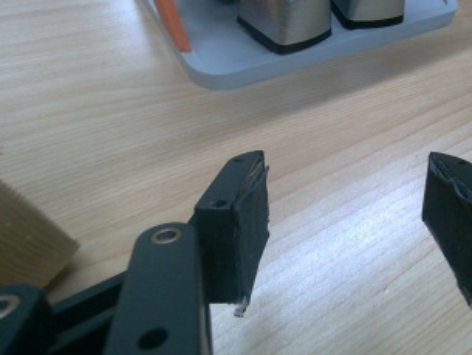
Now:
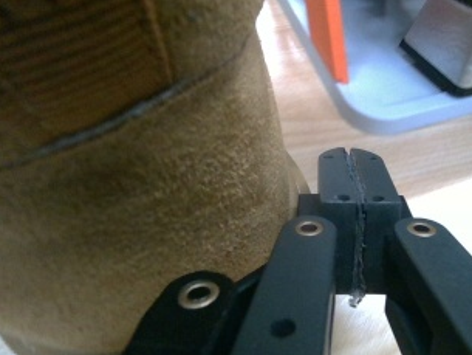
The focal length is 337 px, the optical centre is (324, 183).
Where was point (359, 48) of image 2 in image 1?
[206, 27]
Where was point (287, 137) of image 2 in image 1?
[141, 98]
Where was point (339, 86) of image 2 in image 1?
[183, 54]
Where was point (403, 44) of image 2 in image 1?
[239, 19]
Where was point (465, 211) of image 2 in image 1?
[288, 135]
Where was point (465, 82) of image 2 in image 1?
[283, 41]
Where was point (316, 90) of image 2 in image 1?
[170, 62]
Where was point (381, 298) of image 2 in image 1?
hidden
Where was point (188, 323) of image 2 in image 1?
on the gripper
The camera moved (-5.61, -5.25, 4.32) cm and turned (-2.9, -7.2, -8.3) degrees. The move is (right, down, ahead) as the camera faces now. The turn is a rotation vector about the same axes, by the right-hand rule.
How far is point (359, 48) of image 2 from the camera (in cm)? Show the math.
Same point in image 1: (206, 27)
Lens distortion: small
Without the rotation = (206, 27) rotated by (2.9, 7.2, 8.3) degrees = (274, -1)
Shift in x = 274 - 359 = -85 px
Pixels from centre = 274 - 324 = -50 px
Depth = (focal length * move right - pixels from centre * move ahead) / shift = (337 * (-5.61) - (-50) * 4.32) / (-85) = (-1890.57 - (-216)) / (-85) = -1674.57 / (-85) = 19.7 cm
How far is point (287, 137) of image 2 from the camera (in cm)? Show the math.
Same point in image 1: (141, 98)
Lens distortion: small
Without the rotation = (141, 98) rotated by (2.9, 7.2, 8.3) degrees = (205, 63)
Shift in x = 205 - 287 = -82 px
Pixels from centre = 205 - 324 = -119 px
Depth = (focal length * move right - pixels from centre * move ahead) / shift = (337 * (-5.61) - (-119) * 4.32) / (-82) = (-1890.57 - (-514.08)) / (-82) = -1376.49 / (-82) = 16.8 cm
